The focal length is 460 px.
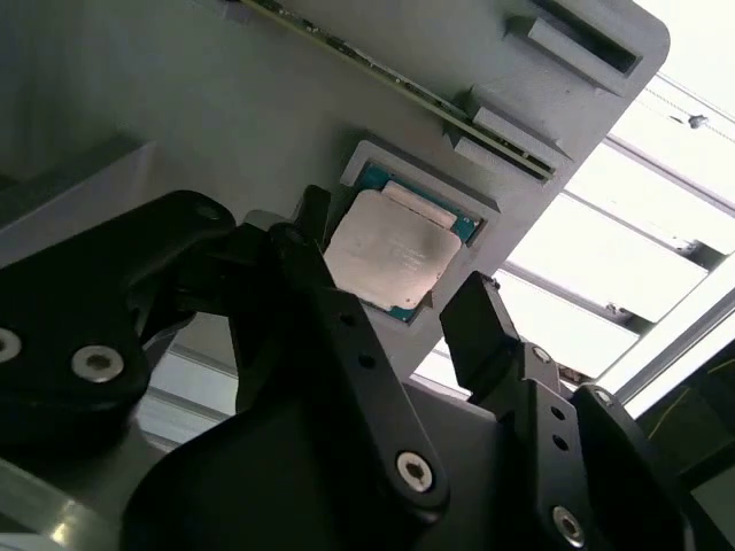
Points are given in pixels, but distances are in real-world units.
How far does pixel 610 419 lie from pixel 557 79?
0.352ft

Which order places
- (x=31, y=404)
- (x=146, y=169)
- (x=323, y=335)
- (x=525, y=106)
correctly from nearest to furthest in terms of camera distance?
(x=31, y=404), (x=323, y=335), (x=525, y=106), (x=146, y=169)

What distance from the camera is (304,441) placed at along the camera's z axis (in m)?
0.071

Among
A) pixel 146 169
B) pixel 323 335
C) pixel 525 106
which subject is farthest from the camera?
pixel 146 169

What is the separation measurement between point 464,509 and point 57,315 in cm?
6.7

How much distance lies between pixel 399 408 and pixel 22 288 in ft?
0.196

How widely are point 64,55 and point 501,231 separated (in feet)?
0.554

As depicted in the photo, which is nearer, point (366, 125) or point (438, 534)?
point (438, 534)

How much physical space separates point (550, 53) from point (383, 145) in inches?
2.30

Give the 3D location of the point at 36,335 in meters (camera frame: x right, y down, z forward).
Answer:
(-0.044, 0.009, 0.061)

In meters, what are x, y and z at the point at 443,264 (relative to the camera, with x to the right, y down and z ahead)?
(0.029, -0.003, 0.172)

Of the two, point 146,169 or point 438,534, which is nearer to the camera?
point 438,534

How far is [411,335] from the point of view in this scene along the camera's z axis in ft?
0.683

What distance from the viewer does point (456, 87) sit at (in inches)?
5.98

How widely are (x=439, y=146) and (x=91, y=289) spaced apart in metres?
0.124

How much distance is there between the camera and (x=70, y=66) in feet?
0.513

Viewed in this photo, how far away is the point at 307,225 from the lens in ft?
0.418

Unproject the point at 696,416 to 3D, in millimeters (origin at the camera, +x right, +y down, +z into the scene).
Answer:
(997, 434, 1354)

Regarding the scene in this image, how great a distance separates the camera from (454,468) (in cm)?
7.6

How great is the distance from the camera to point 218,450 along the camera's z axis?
62mm

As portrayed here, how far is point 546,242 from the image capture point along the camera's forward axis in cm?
18.7

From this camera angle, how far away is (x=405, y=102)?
0.512 ft

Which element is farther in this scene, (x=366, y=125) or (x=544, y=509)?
(x=366, y=125)
